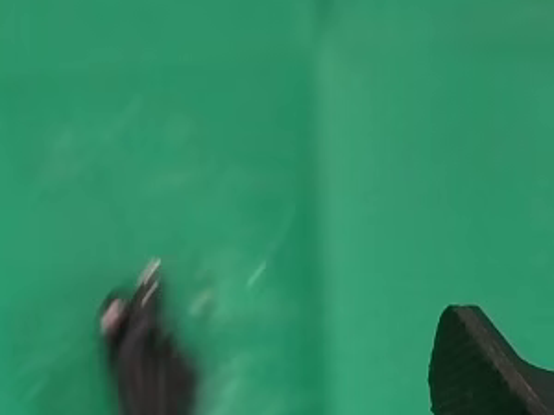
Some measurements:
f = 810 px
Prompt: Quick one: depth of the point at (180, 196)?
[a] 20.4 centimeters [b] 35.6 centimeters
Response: b

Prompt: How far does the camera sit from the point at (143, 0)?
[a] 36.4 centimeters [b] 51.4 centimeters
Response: a

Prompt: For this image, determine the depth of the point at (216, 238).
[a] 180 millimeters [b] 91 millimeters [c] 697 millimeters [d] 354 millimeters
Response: d

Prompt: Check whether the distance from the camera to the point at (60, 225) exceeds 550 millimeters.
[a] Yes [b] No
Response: b

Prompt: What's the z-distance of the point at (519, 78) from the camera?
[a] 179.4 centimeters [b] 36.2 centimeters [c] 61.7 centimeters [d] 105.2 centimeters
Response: b

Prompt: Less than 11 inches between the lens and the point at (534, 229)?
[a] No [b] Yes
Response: a

